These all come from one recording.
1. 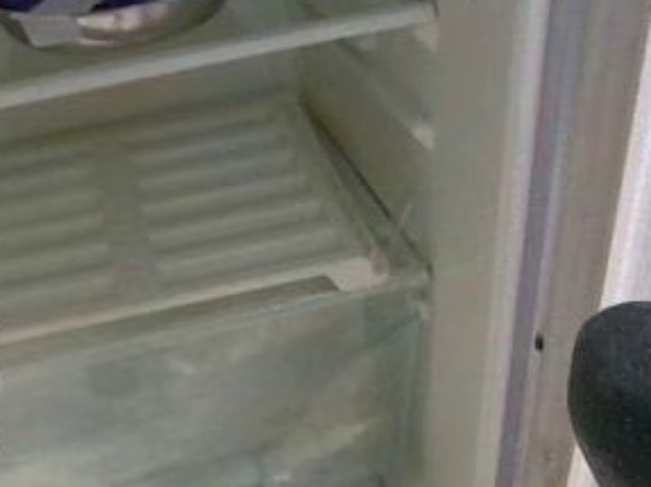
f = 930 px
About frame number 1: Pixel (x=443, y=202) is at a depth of 58 cm.
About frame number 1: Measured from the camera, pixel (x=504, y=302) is 54 cm away.
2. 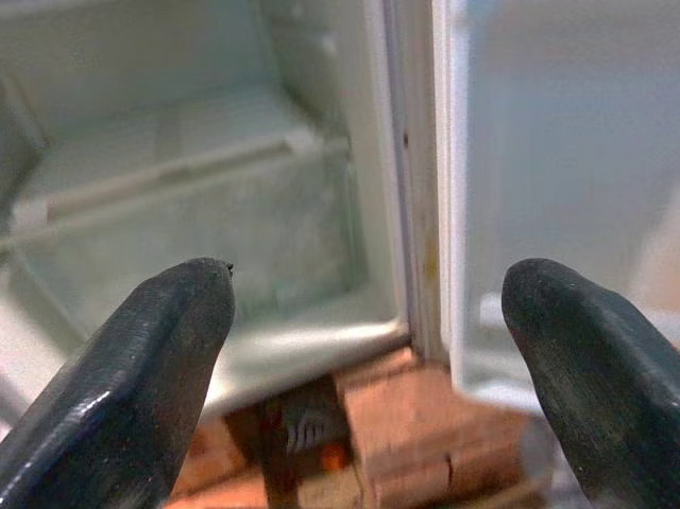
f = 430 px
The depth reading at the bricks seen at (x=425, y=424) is 50 cm.
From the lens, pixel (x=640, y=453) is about 6 cm away.
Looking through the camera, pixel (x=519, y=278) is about 9 cm away.
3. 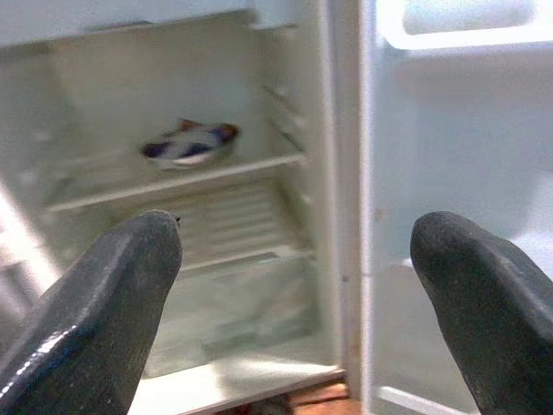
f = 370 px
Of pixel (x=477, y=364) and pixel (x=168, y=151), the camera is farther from pixel (x=168, y=151).
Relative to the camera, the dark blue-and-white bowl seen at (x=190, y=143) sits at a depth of 58 cm.
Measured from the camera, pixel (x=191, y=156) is 54 cm away.
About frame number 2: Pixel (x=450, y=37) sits 24 cm from the camera.
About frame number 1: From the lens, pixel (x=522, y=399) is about 56 cm away.
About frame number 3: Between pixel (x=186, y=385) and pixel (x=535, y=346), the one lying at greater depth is pixel (x=186, y=385).
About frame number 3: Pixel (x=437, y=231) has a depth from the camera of 9 cm.
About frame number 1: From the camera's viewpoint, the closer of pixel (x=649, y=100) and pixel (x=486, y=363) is pixel (x=649, y=100).
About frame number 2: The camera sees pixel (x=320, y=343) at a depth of 55 cm.
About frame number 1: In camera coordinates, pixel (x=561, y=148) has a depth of 46 cm.
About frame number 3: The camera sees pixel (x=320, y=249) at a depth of 61 cm.
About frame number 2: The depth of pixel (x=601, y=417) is 7 cm.
